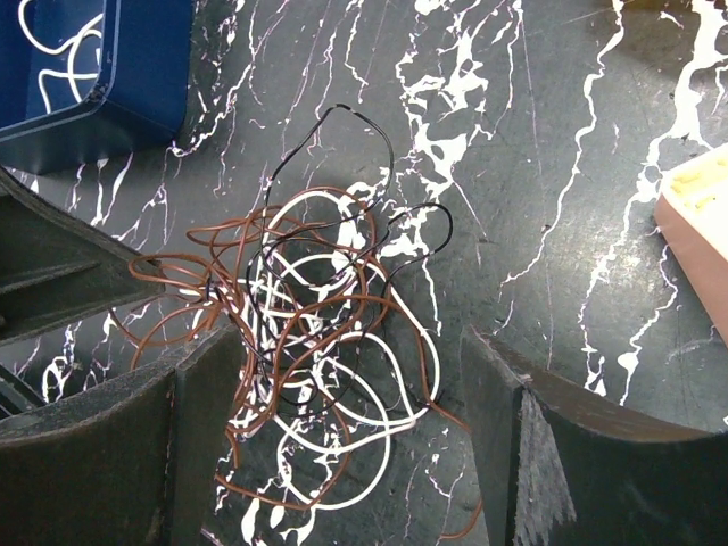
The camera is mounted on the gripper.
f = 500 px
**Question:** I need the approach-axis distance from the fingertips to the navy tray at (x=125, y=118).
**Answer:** 18.6 cm

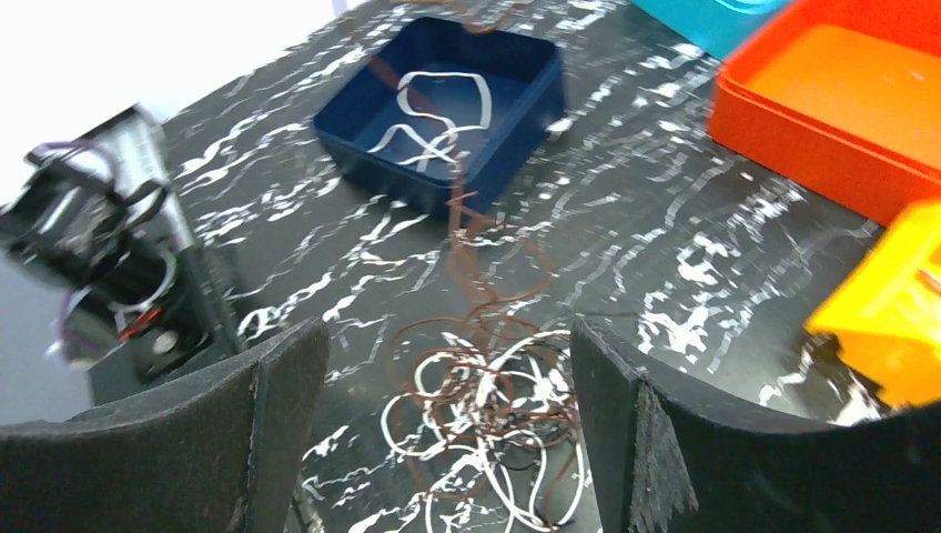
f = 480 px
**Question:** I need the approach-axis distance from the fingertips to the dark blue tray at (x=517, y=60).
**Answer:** 38.5 cm

